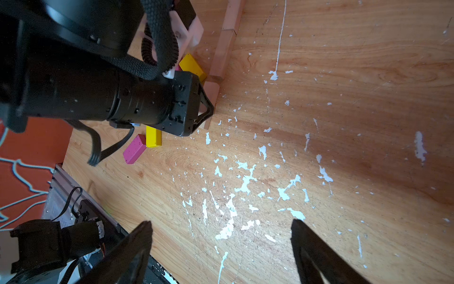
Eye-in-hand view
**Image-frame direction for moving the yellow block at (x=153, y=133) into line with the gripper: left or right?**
right

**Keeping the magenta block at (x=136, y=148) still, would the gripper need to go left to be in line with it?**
yes

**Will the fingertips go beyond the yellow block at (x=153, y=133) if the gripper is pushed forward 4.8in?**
no

